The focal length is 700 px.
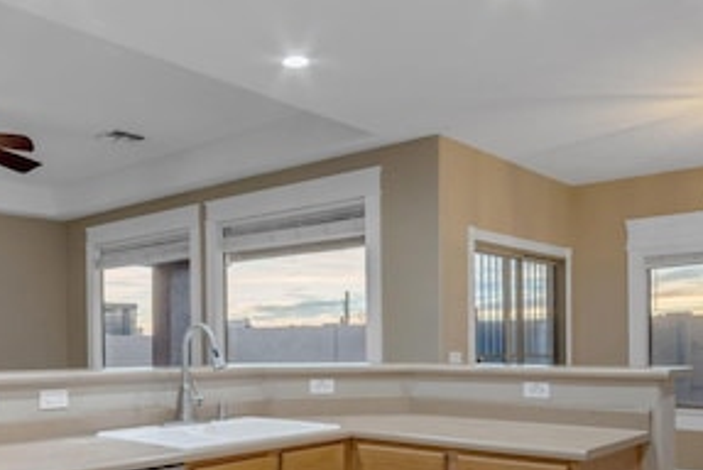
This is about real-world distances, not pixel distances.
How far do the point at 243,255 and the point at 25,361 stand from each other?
312 centimetres

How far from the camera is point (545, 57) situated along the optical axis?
3.93 m

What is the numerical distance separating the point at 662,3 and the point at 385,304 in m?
2.54

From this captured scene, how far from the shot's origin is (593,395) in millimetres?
2924

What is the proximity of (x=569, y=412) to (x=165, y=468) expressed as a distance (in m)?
1.72

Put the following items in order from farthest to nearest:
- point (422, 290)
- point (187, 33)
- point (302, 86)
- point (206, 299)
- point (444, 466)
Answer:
point (206, 299) > point (422, 290) > point (302, 86) > point (187, 33) > point (444, 466)

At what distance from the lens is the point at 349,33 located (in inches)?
140

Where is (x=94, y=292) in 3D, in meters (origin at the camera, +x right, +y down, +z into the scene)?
(-2.82, 0.63, 7.42)

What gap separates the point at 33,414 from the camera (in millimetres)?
2405

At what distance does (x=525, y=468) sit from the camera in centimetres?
239

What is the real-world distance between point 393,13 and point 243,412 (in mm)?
1929

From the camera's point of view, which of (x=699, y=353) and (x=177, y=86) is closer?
(x=177, y=86)

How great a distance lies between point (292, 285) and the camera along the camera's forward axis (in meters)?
5.81

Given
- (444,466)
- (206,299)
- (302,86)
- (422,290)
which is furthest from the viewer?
(206,299)

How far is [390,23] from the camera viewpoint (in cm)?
347

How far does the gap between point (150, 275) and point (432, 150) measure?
134 inches

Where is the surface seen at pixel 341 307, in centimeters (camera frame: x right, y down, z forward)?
(-9, 58, 549)

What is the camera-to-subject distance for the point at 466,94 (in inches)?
173

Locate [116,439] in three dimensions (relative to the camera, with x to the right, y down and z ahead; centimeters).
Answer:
(-88, 76, 245)

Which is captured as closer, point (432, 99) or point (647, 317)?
point (432, 99)

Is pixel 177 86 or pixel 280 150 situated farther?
pixel 280 150

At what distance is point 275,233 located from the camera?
581 centimetres

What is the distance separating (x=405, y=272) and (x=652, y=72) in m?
1.90
